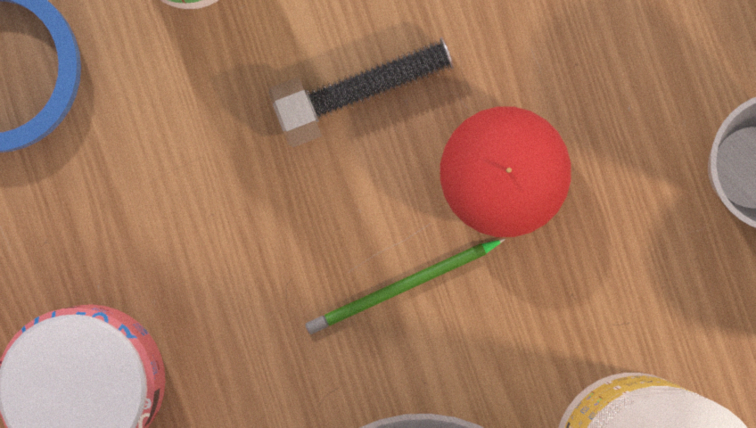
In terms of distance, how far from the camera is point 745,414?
1622 mm

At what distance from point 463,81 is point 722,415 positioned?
0.32 metres

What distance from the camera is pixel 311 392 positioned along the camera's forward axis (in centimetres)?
162.1

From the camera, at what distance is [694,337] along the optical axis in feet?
5.32

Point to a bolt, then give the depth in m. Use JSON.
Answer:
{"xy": [308, 106], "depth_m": 1.592}

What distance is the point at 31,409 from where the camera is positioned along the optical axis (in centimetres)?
151.3

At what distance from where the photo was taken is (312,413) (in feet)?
5.32

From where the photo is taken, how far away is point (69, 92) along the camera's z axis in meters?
1.60

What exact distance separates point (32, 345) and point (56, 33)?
19.0 centimetres

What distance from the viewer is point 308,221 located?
1.62 m

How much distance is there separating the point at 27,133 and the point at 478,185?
25.4 cm

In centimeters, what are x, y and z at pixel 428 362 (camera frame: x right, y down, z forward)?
(2.8, 8.4, 162.2)

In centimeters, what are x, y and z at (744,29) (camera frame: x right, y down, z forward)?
(20.7, -10.4, 162.4)

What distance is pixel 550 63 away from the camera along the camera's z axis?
63.92 inches

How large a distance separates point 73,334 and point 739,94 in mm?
403
